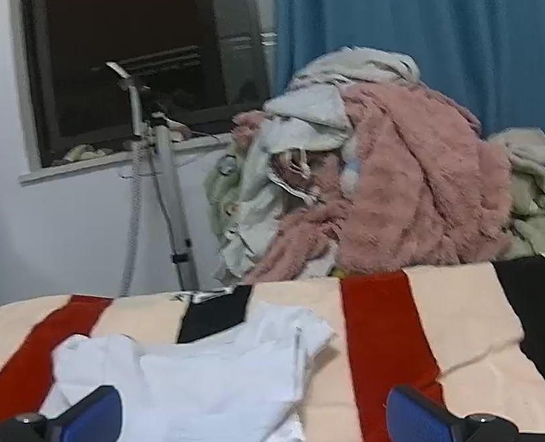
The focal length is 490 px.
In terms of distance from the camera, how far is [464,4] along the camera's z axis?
1602mm

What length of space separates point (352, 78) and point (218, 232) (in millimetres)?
635

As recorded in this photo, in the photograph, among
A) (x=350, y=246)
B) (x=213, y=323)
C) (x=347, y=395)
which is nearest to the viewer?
(x=347, y=395)

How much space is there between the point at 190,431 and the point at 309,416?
0.10m

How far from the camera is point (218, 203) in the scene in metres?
1.53

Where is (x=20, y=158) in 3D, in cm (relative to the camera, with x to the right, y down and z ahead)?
(-98.4, -26.6, 175.3)

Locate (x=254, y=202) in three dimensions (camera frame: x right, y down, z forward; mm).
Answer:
(-47, -49, 1316)

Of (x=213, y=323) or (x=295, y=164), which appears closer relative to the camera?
(x=213, y=323)

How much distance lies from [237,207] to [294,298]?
0.85 m

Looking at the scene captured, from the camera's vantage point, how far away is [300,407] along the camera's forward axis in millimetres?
402

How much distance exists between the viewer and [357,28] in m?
1.62

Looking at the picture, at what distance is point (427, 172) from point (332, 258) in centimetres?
31.5

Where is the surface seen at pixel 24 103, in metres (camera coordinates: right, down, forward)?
(-0.973, -0.490, 1.747)

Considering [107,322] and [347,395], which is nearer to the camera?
[347,395]

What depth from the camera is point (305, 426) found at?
374 millimetres

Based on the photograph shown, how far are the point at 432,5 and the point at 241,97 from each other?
80.2 cm

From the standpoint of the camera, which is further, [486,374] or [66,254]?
[66,254]

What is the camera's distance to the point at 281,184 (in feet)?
4.08

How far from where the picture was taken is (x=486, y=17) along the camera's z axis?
1.60 meters

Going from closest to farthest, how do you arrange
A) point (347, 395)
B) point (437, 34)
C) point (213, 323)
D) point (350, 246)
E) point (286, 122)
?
1. point (347, 395)
2. point (213, 323)
3. point (350, 246)
4. point (286, 122)
5. point (437, 34)

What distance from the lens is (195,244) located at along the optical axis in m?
1.63

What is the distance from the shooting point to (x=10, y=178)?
5.776ft

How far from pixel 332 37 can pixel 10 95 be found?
4.087ft
